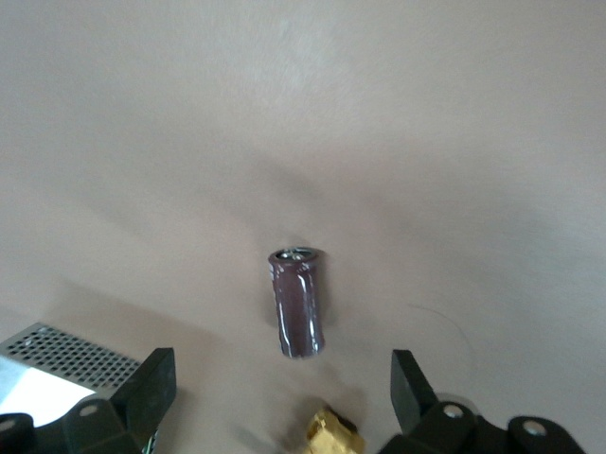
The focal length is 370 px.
dark brown capacitor (x, y) ... <298, 303>
point <583, 205> to point <246, 244> dist ... 19.4 cm
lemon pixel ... No lemon in view
point <334, 202> camera range ... 22.0 cm
